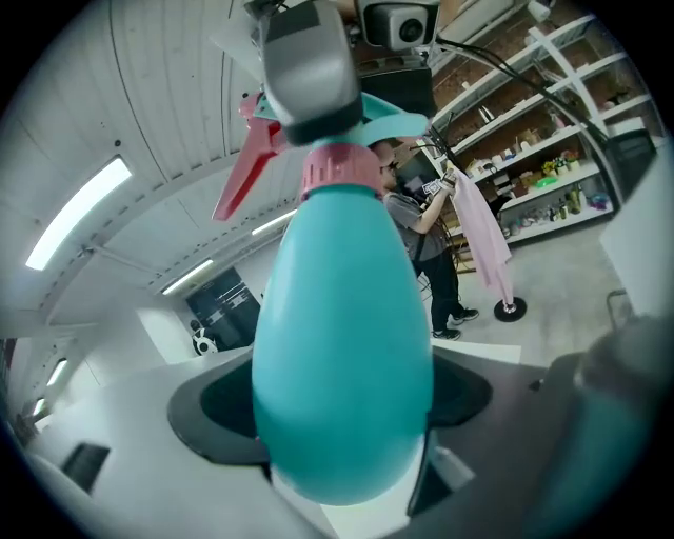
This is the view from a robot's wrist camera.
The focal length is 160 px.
Give the depth of point column 404, row 314 relative to the camera. Report lengths in mm. A rough figure will do.
Answer: About 68 mm.
What's the depth to point column 304, row 250? Report lengths in mm. A rough figure will do.
Answer: About 75 mm.
Depth check: which is nearer the camera, point column 232, row 248 or point column 337, row 401?
Answer: Point column 337, row 401.
is point column 352, row 185 more distant from the lens than point column 248, row 210
Answer: Nope.
Quick one: depth of point column 330, row 364? Report lengths in mm. A rough figure will do.
Answer: About 55 mm.
